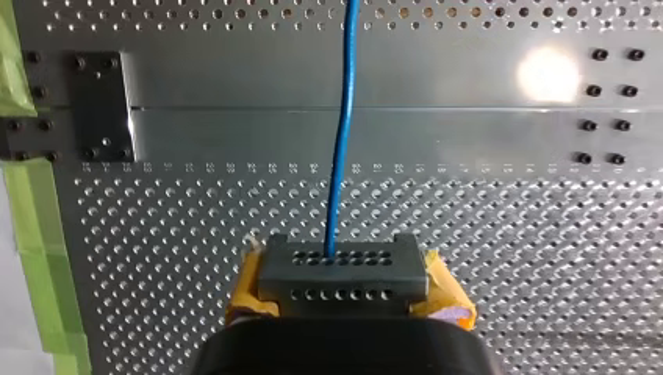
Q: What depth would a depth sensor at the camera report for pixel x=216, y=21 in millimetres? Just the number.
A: 410
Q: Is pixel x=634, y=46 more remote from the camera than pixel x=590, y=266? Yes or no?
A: No
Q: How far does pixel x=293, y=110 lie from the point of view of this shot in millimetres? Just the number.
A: 430
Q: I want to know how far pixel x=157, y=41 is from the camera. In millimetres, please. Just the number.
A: 417
